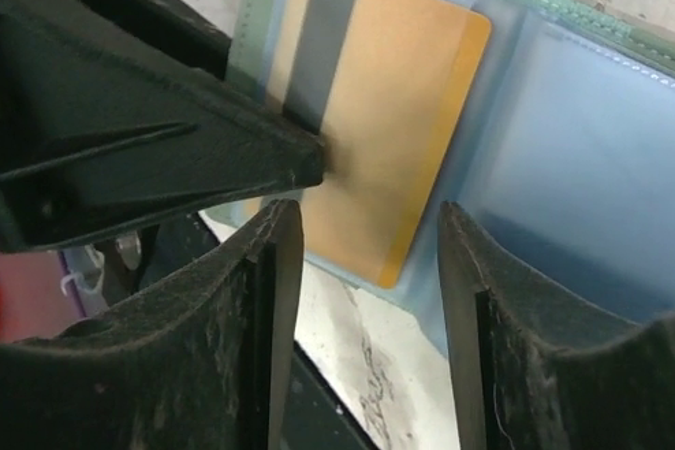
Measure the sideways offset of the gold card seen at (379, 49) from the jaws. Report lengths in metres. Answer in JSON. Count left as positive.
=> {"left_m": -0.003}
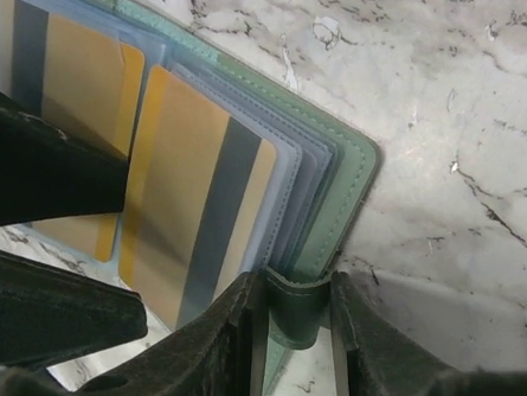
Measure the sideways offset of the wallet seen at (251, 170) from the jaws. Report lengths in metres. Answer in JSON. Positive means left.
=> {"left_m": 0.013}
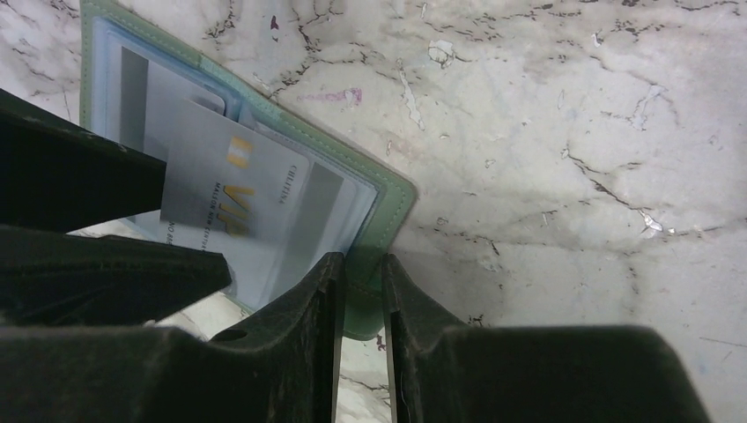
Measure the sideways offset of the card holder seen at (149, 75) from the jaws. Report lengths in metres. Answer in JSON. Count left as positive.
=> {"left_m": 0.093}
